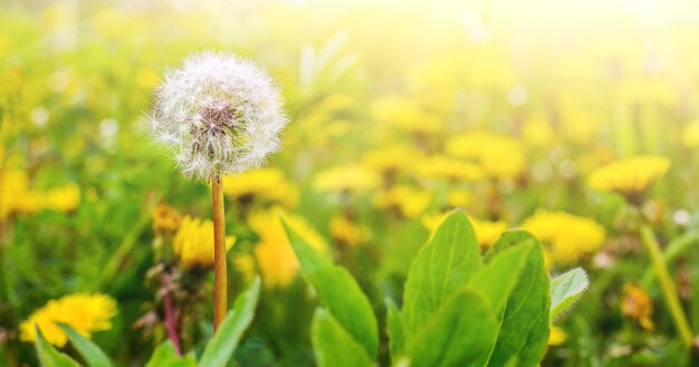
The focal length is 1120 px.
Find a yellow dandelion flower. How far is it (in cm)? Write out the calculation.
Pixel: (72, 316)
Endpoints: (19, 330), (115, 306)
Apparent size = √((115 - 19)² + (330 - 306)²) = 99 px
Physical size ≈ 4.4 cm
Depth = focal length × physical size / apparent size = 1120 × 4.4 / 99 = 49.8 cm
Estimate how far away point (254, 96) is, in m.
0.341
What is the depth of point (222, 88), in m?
0.336
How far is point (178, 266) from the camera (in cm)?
47.6
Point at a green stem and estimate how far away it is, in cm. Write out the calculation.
Pixel: (667, 286)
Endpoints: (643, 224), (690, 347)
Apparent size = √((690 - 643)² + (347 - 224)²) = 132 px
Physical size ≈ 6.2 cm
Depth = focal length × physical size / apparent size = 1120 × 6.2 / 132 = 52.6 cm
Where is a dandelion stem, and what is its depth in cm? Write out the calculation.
Pixel: (219, 256)
Endpoints: (217, 177), (217, 328)
Apparent size = 328 - 177 = 151 px
Physical size ≈ 4.4 cm
Depth = focal length × physical size / apparent size = 1120 × 4.4 / 151 = 32.6 cm
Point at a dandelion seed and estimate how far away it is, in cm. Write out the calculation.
Pixel: (217, 115)
Endpoints: (151, 113), (287, 119)
Apparent size = √((287 - 151)² + (119 - 113)²) = 136 px
Physical size ≈ 4.1 cm
Depth = focal length × physical size / apparent size = 1120 × 4.1 / 136 = 33.8 cm
